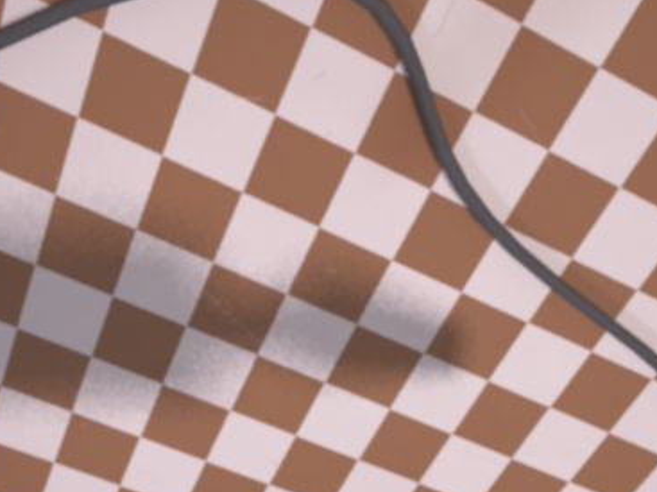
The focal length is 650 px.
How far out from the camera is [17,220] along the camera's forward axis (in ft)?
0.512

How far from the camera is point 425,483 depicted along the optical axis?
0.180 metres

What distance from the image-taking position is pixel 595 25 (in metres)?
0.136

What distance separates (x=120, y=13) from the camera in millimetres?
139

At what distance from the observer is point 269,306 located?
0.162 m

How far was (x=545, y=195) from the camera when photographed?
0.490 feet

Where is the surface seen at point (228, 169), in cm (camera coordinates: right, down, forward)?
(-2.3, -1.7, 15.0)

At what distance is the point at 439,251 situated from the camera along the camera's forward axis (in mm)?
155

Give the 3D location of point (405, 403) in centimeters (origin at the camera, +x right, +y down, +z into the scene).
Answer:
(2.1, 4.3, 17.1)

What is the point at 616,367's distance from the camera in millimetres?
164

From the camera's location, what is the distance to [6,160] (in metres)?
0.151
